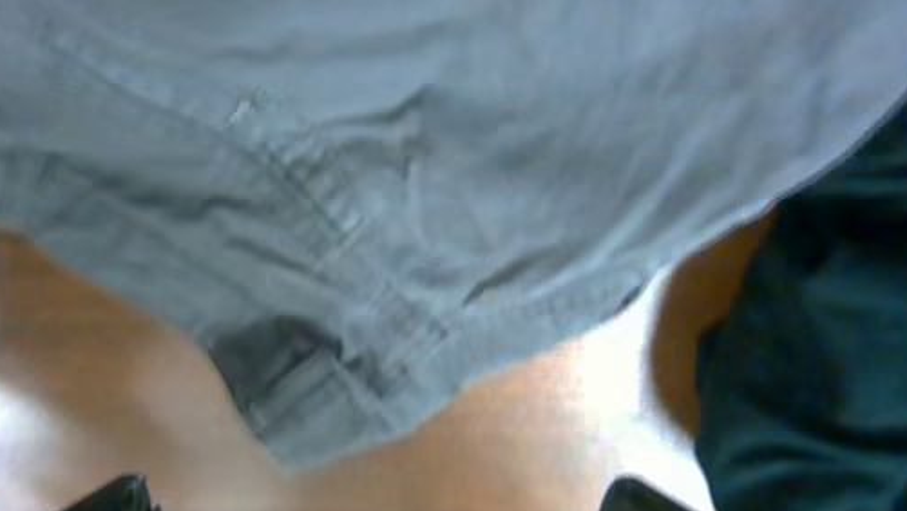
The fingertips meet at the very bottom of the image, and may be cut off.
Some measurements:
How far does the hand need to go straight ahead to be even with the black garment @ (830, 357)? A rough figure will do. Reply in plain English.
Projected onto the approach axis, the distance from the fingertips to the black garment @ (830, 357) comes to 5 inches.
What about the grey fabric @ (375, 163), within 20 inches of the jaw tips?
Yes
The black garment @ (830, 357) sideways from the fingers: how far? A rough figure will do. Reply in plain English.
The horizontal offset in the image from the tool tip to the black garment @ (830, 357) is 7 inches to the right.
